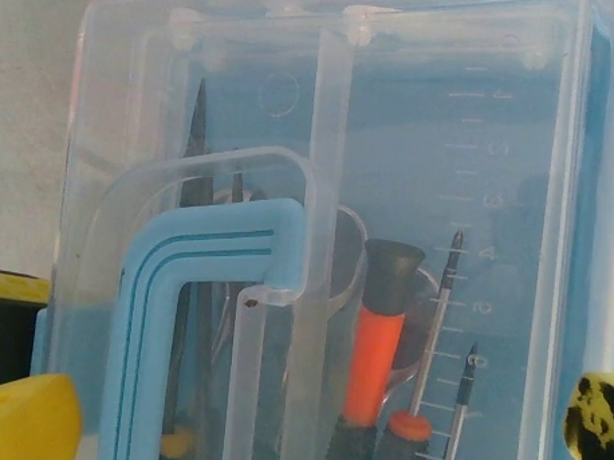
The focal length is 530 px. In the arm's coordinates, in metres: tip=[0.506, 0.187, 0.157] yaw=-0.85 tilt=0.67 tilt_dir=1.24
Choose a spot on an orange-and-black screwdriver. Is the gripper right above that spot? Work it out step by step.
Orange-and-black screwdriver: pixel (361, 398)
Where the gripper would land: (449, 318)
Gap right in the image ≈ -0.008 m
Gap up in the image ≈ -0.011 m
Image right, in the arm's axes = (cos(yaw), sin(yaw)) = (cos(-0.85), sin(-0.85)) = (0.660, -0.751)
Image up, in the arm's axes = (-sin(yaw), cos(yaw)) = (0.751, 0.660)
Move = gap right * image right + gap up * image up = -0.008 * (0.660, -0.751) + (-0.011) * (0.751, 0.660) = (-0.014, -0.001) m
New position = tip + move = (0.506, 0.187) + (-0.014, -0.001) = (0.492, 0.186) m
Distance to move = sqrt((-0.014)^2 + (-0.001)^2) = 0.014 m
Lined up (within 0.02 m)? 0.014 < 0.02, so yes
